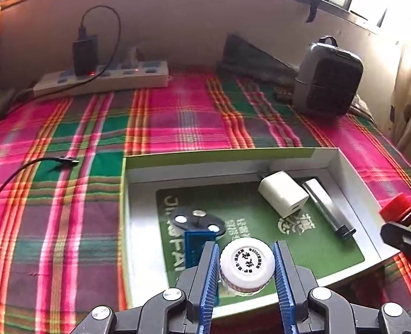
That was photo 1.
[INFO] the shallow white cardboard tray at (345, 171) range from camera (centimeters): 24.8
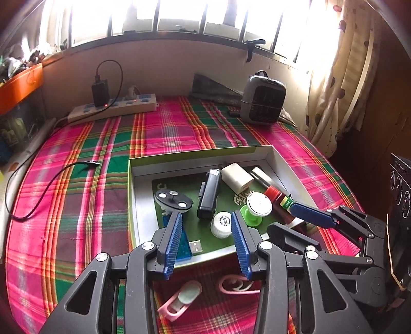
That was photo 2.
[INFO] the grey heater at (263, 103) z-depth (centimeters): 34.9
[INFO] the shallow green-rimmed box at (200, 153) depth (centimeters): 23.1
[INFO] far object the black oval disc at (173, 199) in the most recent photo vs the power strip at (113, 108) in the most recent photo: power strip
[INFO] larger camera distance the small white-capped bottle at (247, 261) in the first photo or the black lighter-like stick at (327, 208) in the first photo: black lighter-like stick
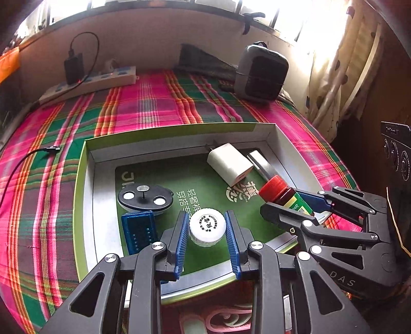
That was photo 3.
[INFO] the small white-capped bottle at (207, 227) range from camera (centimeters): 10.9
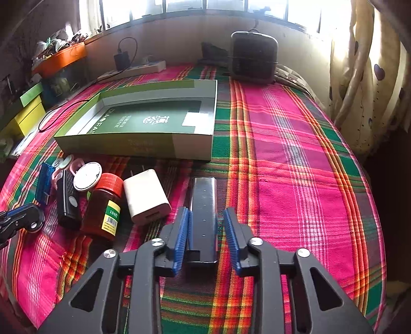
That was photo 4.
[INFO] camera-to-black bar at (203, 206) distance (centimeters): 12.3
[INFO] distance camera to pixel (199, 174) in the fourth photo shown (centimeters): 15.5
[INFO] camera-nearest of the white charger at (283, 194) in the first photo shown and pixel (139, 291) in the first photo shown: pixel (139, 291) in the first photo shown
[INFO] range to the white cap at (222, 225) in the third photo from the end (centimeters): 17.0
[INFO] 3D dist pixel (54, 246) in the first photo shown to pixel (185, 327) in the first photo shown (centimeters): 16.7
